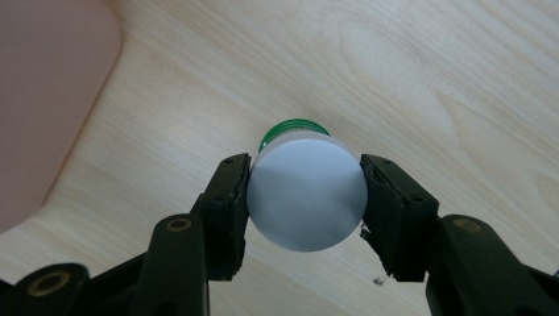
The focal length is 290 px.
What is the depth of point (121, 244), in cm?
18.8
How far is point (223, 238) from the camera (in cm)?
7.3
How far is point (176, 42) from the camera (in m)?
0.161
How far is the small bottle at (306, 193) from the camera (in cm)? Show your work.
Actual span: about 3.9 cm
Opposite edges: (285, 248), (329, 135)
Span in pixels = sqrt((329 - 285)^2 + (248 - 135)^2) = 121 px
Distance = focal length * actual span / span in pixels = 290 * 3.9 / 121 = 9.3 cm
